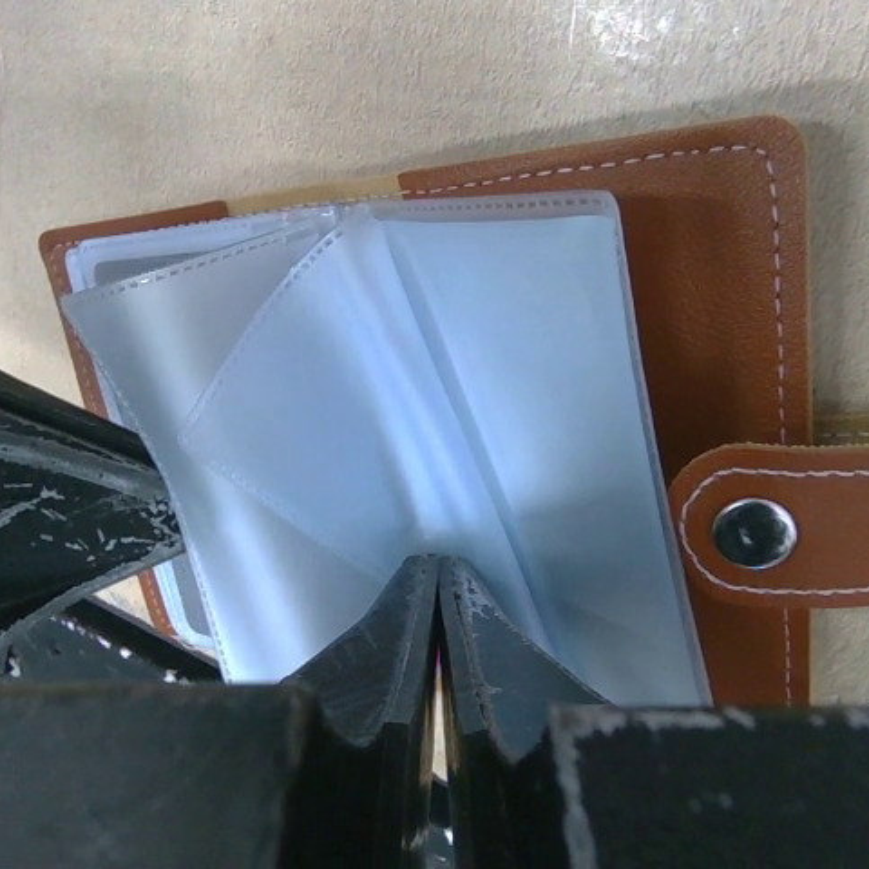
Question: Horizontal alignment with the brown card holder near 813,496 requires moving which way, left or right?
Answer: Right, I think.

